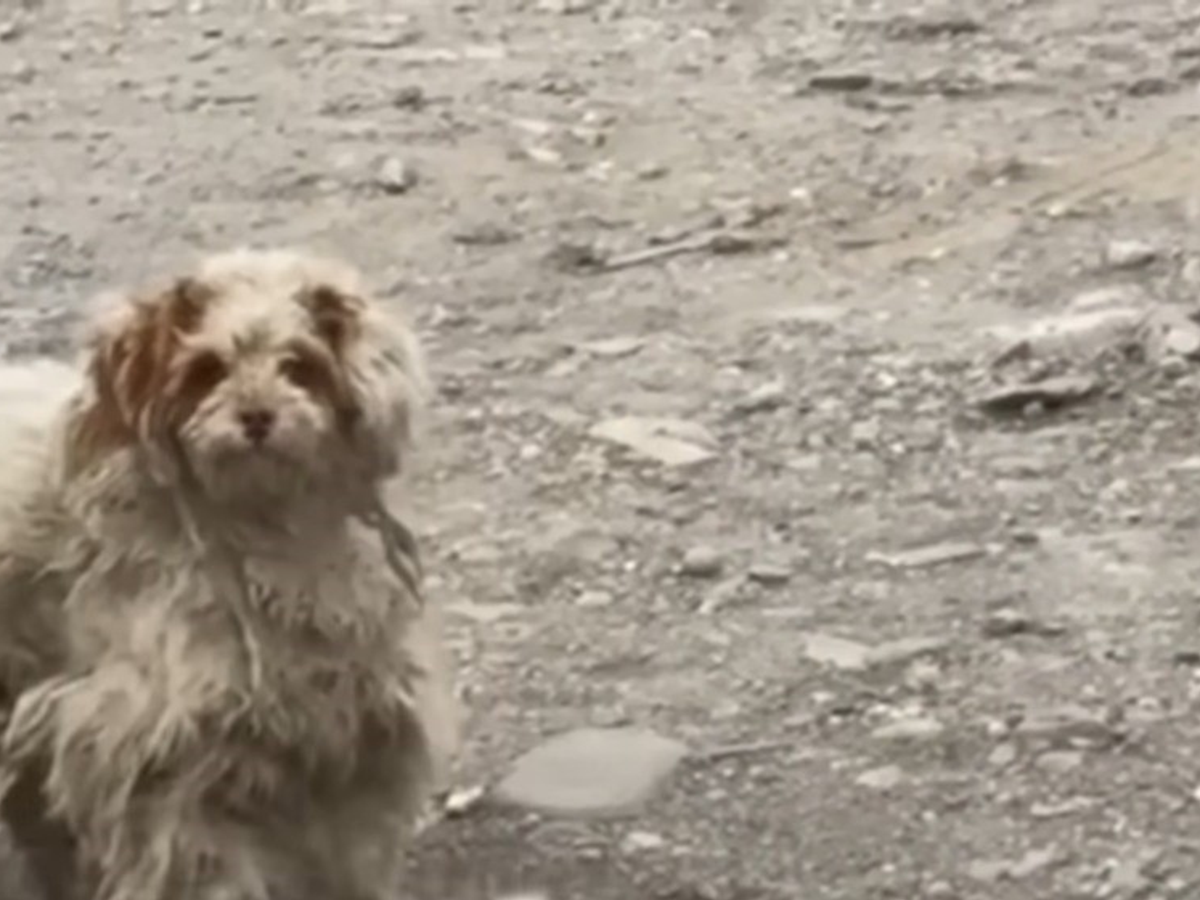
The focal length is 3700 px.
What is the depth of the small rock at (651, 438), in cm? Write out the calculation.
Endpoints: (590, 427), (716, 452)
Physical size: about 22.4 cm
Size in pixels = sqrt((716 - 590)^2 + (452 - 427)^2) = 128 px
Distance = focal length * physical size / size in pixels = 3700 * 22.4 / 128 = 647.5 cm
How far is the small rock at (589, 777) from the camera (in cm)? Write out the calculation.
Endpoints: (501, 776), (676, 770)
Physical size: about 25.0 cm
Size in pixels = sqrt((676 - 501)^2 + (776 - 770)^2) = 175 px
Distance = focal length * physical size / size in pixels = 3700 * 25.0 / 175 = 528.6 cm
